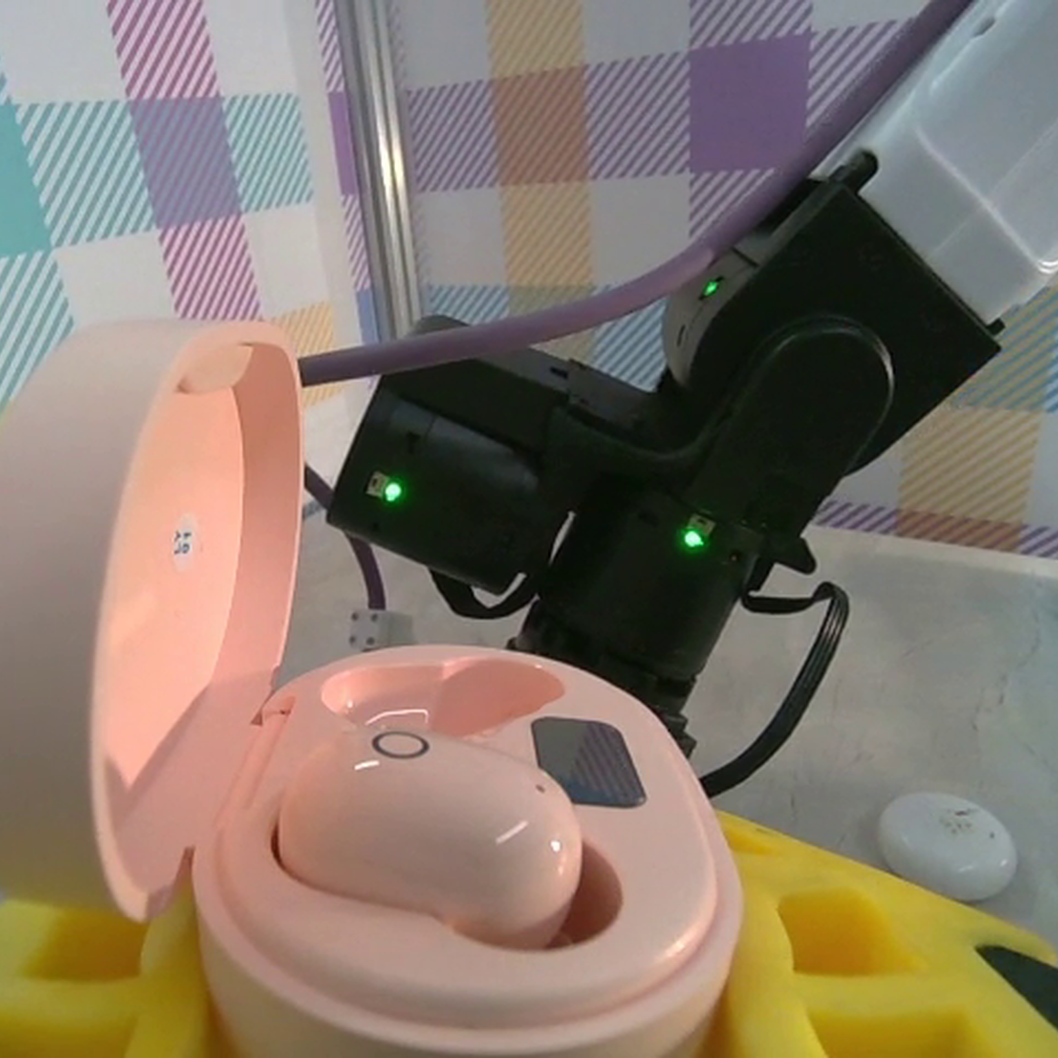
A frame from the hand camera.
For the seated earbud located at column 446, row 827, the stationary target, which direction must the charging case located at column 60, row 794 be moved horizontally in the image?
right
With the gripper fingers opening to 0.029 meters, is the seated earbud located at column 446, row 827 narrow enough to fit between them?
Yes
